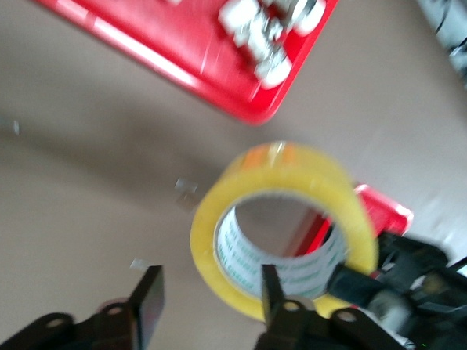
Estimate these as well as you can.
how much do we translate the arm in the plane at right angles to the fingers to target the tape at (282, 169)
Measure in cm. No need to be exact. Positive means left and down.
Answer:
-5, -5
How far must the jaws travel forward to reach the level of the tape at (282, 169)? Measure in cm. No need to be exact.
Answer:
6
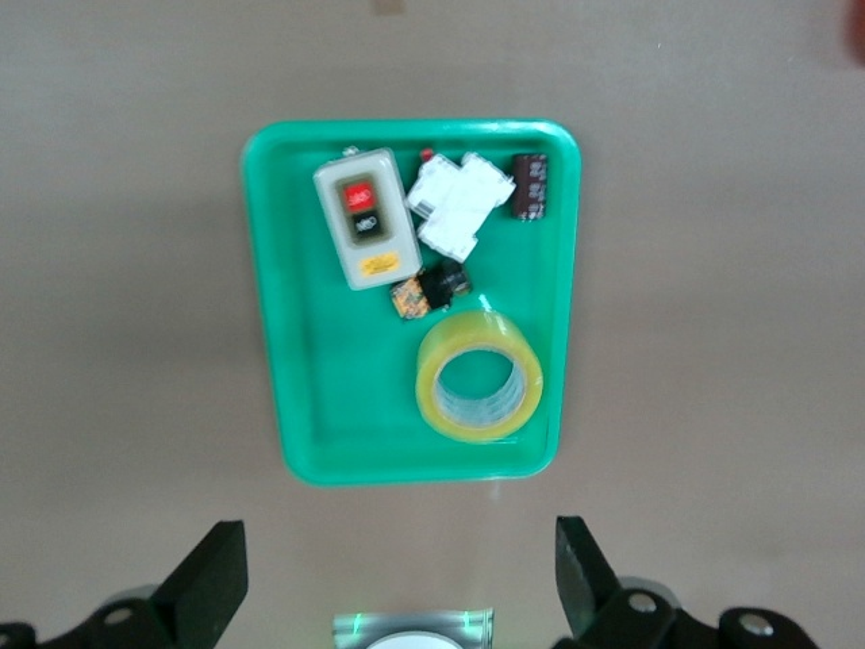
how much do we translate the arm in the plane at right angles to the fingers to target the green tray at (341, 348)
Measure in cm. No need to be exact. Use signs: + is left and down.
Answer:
+8, -2
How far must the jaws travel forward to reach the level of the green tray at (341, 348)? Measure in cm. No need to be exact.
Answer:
32
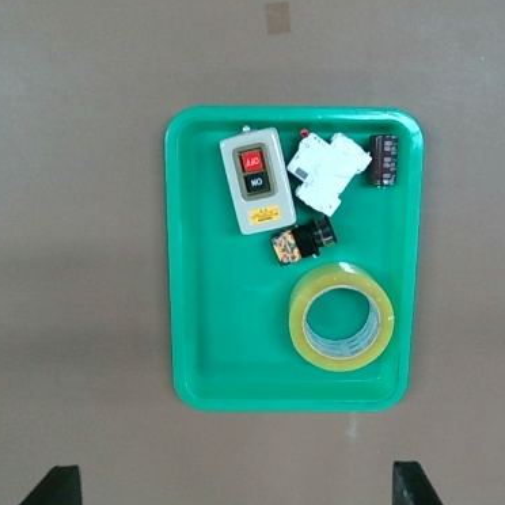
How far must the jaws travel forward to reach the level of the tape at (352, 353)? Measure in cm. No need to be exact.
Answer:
41
